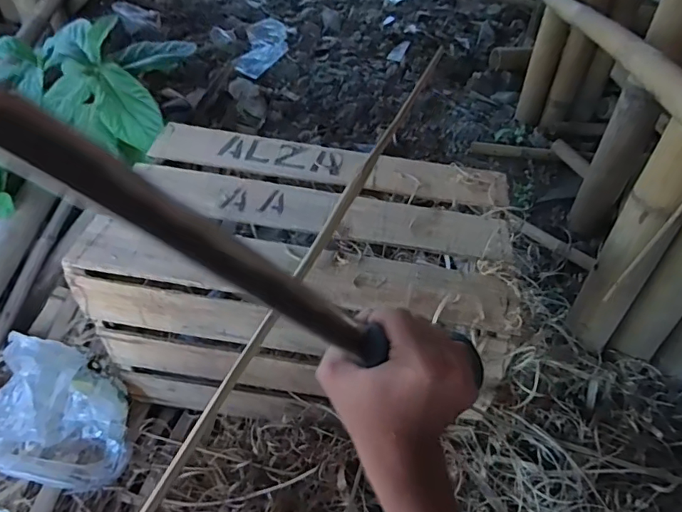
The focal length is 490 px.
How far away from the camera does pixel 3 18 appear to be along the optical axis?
1667mm

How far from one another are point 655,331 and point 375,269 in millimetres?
593

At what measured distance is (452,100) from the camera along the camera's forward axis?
167.4 centimetres

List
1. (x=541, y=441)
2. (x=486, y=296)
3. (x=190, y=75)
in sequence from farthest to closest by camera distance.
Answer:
(x=190, y=75), (x=541, y=441), (x=486, y=296)

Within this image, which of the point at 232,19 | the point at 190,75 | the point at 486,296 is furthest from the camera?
the point at 232,19

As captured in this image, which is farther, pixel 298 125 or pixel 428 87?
pixel 428 87

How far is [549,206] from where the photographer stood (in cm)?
134.2

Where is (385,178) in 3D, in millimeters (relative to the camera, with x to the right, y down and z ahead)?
(72, -125, 787)

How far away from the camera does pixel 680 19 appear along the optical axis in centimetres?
90.6

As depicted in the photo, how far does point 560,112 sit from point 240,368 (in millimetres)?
1546

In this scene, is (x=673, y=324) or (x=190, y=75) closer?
(x=673, y=324)

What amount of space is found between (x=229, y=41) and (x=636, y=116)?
1410 mm

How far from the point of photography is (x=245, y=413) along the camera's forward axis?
32.19 inches

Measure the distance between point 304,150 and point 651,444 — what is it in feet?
2.484

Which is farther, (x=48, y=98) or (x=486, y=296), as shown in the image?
(x=48, y=98)

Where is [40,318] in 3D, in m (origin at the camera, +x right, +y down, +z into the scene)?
(-0.599, 0.125, 0.989)

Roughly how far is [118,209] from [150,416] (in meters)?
0.732

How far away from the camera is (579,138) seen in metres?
1.523

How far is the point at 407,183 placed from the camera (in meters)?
0.782

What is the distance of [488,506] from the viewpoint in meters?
0.695

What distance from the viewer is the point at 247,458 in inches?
30.75

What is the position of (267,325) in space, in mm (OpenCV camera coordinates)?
(-45, 43, 302)

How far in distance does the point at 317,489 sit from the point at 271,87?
134.6 centimetres
